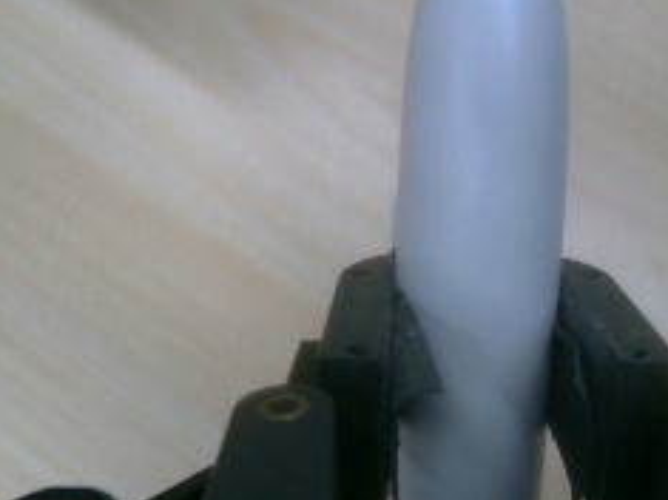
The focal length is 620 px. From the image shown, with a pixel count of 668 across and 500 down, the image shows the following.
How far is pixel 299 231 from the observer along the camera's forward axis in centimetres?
18.6

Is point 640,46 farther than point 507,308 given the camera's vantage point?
Yes

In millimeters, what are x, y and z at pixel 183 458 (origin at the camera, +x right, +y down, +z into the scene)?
(-42, 59, 180)

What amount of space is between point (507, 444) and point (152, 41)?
0.555ft

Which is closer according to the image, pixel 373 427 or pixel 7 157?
pixel 373 427

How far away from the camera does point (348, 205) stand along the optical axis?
185 mm

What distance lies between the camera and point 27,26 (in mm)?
209

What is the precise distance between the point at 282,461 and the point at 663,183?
15.8 centimetres

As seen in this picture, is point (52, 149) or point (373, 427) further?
point (52, 149)

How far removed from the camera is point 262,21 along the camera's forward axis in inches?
7.80

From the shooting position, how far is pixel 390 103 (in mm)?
188

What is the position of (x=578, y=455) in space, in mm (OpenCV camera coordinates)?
(32, 27, 76)

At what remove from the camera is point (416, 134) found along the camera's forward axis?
0.087m

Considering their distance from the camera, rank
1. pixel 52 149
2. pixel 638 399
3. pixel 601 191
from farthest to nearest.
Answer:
pixel 52 149 → pixel 601 191 → pixel 638 399

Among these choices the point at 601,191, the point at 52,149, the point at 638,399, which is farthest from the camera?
the point at 52,149

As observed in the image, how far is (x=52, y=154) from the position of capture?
200 millimetres

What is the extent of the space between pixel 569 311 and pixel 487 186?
0.87 inches

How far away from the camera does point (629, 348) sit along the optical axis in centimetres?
7.0

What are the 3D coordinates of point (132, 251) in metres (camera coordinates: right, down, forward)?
(-0.059, 0.001, 0.192)

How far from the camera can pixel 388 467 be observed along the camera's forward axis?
74mm

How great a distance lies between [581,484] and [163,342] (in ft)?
0.449

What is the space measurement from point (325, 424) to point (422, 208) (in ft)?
0.113

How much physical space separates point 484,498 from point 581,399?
0.91 inches
